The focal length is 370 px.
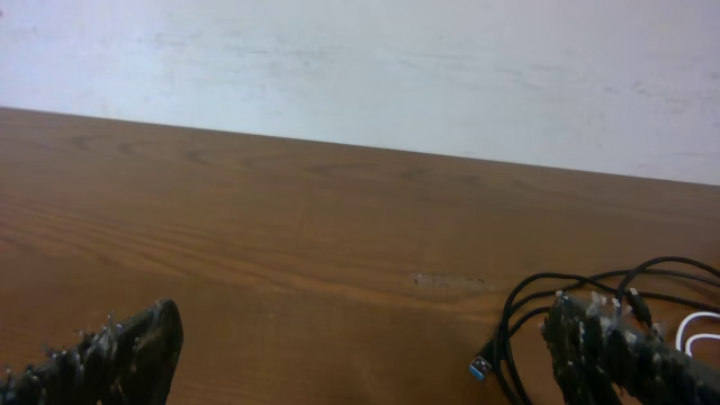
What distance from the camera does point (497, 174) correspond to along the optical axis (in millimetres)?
557

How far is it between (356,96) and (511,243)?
1.081 feet

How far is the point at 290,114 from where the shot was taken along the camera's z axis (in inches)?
24.33

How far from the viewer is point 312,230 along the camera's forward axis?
0.411 metres

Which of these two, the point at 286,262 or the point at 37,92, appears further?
the point at 37,92

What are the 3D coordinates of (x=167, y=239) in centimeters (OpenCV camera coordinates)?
(-20.0, 4.0, 38.4)

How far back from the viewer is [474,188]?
1.695 ft

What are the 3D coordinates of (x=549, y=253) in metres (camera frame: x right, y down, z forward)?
(0.212, 0.058, 0.400)

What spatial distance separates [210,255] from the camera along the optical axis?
365mm

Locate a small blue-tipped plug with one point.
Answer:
[479, 368]

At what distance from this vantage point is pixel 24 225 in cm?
39.0

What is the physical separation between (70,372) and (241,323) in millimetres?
247

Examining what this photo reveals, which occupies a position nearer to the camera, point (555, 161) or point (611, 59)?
point (611, 59)

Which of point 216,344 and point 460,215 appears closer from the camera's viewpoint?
point 216,344

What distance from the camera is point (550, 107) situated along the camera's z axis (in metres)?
0.554

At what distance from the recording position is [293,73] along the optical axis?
0.584 m

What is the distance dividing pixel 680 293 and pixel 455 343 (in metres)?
0.250

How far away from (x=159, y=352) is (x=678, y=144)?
0.727 metres
